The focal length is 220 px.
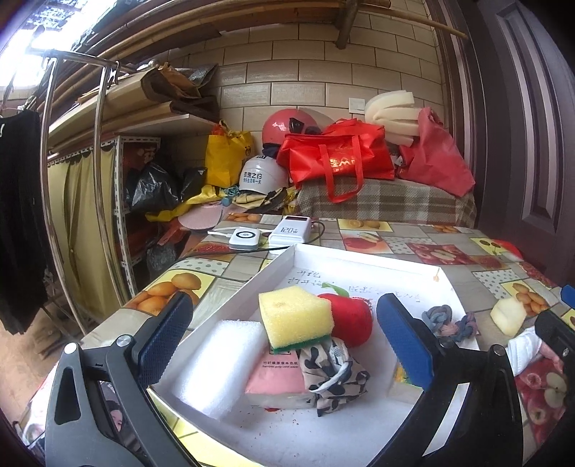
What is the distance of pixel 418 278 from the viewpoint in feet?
0.934

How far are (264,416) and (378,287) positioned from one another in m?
0.244

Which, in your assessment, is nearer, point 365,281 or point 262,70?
point 365,281

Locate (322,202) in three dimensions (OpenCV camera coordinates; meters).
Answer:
(0.133, -0.113, 0.762)

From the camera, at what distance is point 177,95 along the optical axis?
649 millimetres

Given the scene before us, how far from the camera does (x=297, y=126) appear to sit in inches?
30.92

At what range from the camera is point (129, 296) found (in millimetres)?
850

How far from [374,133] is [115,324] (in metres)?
0.845

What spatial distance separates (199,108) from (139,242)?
26.68 inches

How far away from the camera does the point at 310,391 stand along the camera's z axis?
4.96 inches

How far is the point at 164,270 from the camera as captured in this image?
85.5 centimetres

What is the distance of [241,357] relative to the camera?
0.468 ft

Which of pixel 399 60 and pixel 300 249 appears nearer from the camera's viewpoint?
pixel 300 249

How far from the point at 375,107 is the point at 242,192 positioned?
0.640m

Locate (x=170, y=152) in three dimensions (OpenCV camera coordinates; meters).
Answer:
(-0.614, -0.443, 1.021)

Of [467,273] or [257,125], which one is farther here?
[257,125]

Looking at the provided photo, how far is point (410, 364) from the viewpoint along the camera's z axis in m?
0.066
